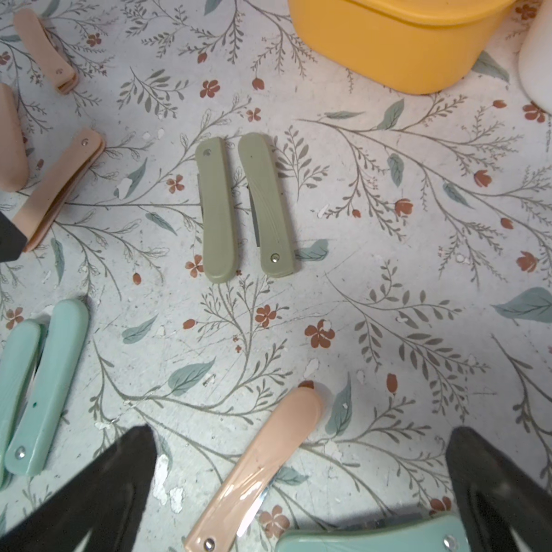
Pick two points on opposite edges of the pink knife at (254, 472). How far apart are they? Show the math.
Actual size ≈ 2.0 cm
Opposite edges: (238, 462), (269, 483)
Size in the image = √((269 - 238)² + (483 - 462)²) = 37 px
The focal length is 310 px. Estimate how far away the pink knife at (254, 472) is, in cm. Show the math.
Distance = focal length × actual size / size in the image = 310 × 2.0 / 37 = 16.8 cm
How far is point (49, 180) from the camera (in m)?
0.24
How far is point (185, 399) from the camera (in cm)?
19.3
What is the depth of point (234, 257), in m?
0.20
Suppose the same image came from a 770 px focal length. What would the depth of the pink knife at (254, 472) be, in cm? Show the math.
Distance = focal length × actual size / size in the image = 770 × 2.0 / 37 = 41.6 cm
